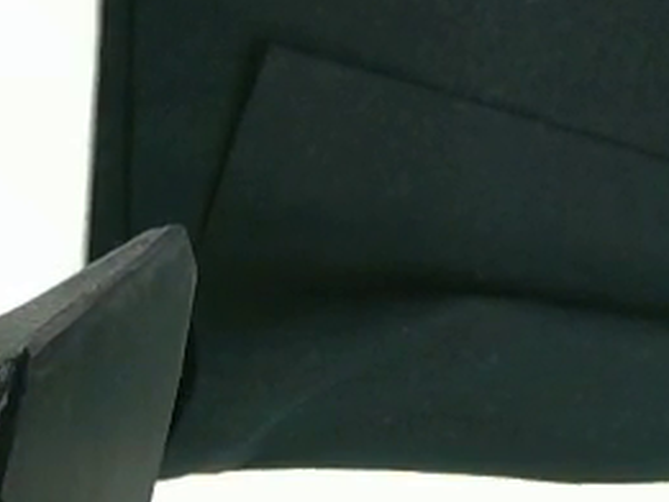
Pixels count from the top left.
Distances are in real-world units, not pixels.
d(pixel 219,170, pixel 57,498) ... 20.9 cm.
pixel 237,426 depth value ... 32.3 cm.
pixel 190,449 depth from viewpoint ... 31.7 cm.
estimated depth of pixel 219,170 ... 30.9 cm.
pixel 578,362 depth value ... 36.5 cm.
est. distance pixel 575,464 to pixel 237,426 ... 13.3 cm.
